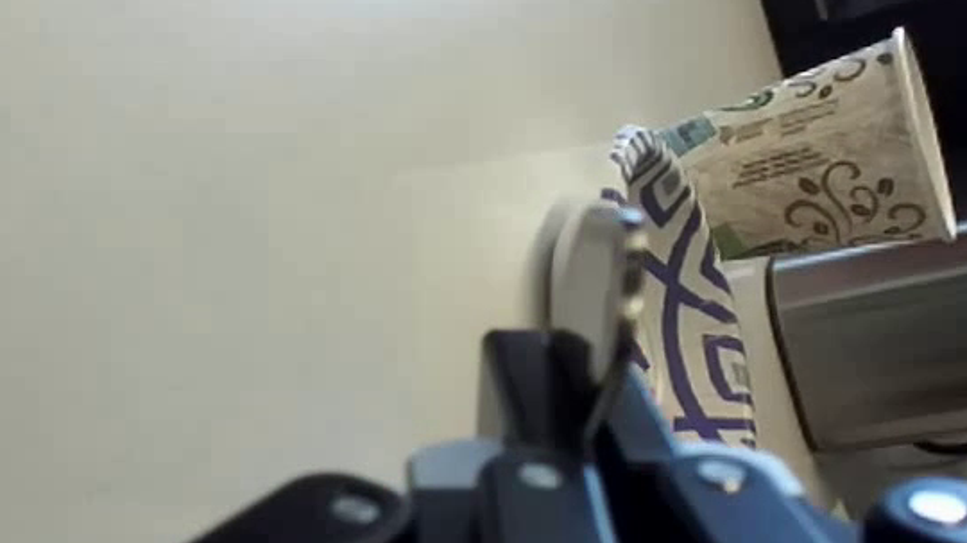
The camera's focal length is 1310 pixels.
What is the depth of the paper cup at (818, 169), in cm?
52.4
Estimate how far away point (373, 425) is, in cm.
31.9
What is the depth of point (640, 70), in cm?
61.8
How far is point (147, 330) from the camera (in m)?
0.25
